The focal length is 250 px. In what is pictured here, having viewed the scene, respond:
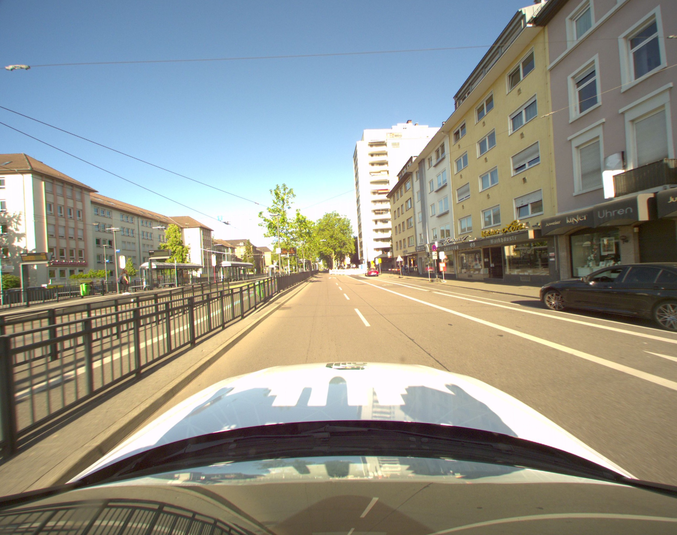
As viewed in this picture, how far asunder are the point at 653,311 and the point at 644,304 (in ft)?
0.65

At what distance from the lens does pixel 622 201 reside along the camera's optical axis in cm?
947

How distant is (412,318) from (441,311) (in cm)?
166

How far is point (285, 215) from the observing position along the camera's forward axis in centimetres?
2172

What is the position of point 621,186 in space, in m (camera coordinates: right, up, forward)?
(11.35, 3.22, 10.33)

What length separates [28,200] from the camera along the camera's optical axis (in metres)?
35.5

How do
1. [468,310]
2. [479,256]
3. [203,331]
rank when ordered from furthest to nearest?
[479,256] → [468,310] → [203,331]

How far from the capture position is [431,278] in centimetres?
2740

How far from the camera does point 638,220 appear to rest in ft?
29.7

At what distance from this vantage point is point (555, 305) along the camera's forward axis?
8177 mm

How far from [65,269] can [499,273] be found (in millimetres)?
60243

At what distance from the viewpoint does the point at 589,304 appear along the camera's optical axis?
7.01m

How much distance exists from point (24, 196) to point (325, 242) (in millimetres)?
58982

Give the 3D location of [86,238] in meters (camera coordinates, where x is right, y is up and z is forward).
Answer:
(-43.40, 4.65, 42.80)

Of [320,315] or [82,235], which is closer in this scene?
[320,315]

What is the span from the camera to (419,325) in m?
6.56

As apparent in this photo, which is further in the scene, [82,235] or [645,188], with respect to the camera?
[82,235]

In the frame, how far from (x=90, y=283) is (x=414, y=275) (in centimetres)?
4808

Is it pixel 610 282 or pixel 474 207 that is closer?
pixel 610 282

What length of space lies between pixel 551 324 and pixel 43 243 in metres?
57.1

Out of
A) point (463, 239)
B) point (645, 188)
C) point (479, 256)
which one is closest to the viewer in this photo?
point (645, 188)

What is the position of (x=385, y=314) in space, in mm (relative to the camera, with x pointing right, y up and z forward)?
(1395, -1576, 8260)

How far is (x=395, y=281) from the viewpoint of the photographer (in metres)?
26.5
